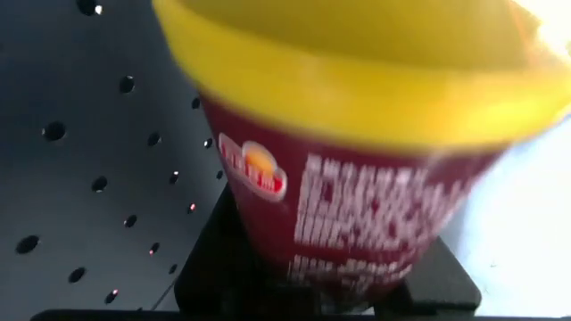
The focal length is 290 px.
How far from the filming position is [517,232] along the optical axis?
248 millimetres

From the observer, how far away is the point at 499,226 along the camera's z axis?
0.824 feet

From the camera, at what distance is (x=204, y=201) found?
15.3 centimetres

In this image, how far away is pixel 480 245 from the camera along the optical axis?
23.9cm

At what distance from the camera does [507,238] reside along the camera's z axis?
24.4 centimetres

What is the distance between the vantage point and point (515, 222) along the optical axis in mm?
254

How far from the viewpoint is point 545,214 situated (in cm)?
26.1

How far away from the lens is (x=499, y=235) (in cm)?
24.5
